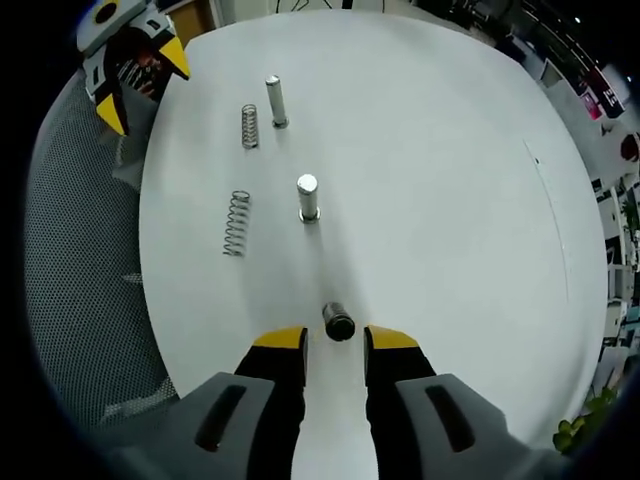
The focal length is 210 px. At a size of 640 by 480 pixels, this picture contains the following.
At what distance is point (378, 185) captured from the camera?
0.584ft

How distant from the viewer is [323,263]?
16.1 centimetres

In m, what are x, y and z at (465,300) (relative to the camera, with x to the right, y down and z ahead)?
(0.127, 0.059, 0.160)

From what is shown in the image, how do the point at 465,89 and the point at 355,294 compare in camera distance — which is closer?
the point at 355,294

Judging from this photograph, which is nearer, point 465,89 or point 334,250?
point 334,250

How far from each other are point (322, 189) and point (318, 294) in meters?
0.085

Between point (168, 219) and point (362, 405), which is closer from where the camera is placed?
point (362, 405)

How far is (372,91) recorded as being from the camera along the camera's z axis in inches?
8.14

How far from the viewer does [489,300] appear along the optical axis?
0.162 m

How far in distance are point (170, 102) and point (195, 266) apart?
255 millimetres

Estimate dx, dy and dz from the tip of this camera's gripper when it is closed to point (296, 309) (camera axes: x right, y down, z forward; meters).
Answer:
(-0.028, -0.007, 0.027)

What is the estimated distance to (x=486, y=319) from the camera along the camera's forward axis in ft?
0.516

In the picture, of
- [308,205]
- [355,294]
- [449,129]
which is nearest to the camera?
[308,205]

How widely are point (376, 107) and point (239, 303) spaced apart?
0.237 m

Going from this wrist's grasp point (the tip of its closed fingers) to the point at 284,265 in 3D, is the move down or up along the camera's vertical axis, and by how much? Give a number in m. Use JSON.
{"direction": "up", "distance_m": 0.040}

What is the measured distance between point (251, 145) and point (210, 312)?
0.506 ft

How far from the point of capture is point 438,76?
0.232 meters

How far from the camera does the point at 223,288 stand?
15.2cm

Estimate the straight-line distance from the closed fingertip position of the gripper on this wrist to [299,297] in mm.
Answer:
42

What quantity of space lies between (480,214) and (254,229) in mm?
221

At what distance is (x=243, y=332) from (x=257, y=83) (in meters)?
0.273

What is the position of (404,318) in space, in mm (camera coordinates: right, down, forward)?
(62, 66, 155)

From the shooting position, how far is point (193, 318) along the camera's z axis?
0.145 metres

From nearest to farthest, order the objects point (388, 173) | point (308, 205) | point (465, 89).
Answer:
point (308, 205), point (388, 173), point (465, 89)

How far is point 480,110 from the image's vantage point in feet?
0.733

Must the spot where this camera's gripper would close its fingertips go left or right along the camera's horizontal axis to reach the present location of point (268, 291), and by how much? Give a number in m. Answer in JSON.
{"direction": "left", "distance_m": 0.050}

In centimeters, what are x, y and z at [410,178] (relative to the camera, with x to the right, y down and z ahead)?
(7.7, -5.5, 18.2)
